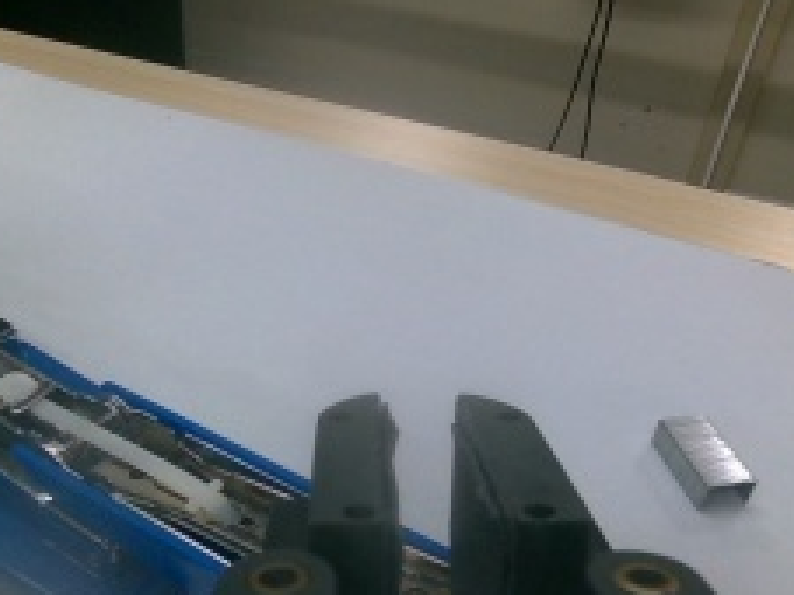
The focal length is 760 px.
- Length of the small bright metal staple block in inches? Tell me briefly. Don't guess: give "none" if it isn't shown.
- Roughly 1.0 inches at its longest.
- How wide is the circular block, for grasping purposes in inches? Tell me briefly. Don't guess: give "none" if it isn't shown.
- none
